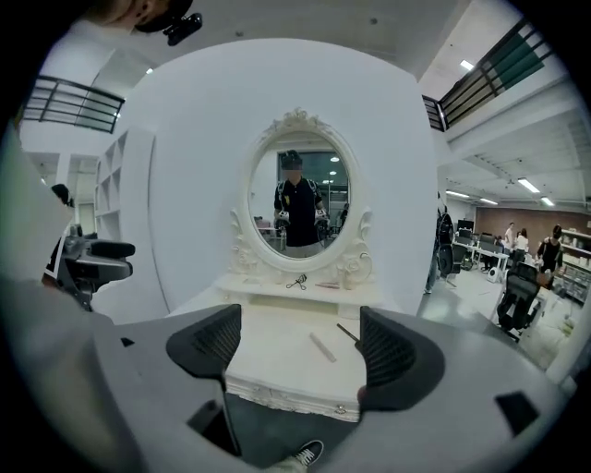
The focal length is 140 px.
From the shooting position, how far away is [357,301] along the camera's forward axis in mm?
466

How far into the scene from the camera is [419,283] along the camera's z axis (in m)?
0.57

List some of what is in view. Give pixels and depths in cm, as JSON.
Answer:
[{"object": "tube", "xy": [322, 347], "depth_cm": 36.2}]

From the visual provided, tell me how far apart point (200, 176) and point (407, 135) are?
1109 mm

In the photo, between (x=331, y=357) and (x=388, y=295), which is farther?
(x=388, y=295)

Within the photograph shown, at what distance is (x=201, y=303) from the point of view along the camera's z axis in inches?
21.33

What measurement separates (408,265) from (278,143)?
2.804ft

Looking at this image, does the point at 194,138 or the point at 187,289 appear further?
the point at 187,289

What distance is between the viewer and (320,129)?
50.2cm

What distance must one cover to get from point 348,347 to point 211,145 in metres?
1.10

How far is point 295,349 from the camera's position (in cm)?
35.6

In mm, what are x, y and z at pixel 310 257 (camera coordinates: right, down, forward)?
(53, 90, 637)

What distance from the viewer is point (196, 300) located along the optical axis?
0.56 meters

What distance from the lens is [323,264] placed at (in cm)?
59.2

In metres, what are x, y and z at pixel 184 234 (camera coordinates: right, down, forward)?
(-0.730, -0.023, 0.738)

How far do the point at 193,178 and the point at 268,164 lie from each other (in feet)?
1.54

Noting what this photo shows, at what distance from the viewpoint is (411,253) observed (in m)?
0.56

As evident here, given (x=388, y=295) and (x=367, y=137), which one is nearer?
(x=367, y=137)
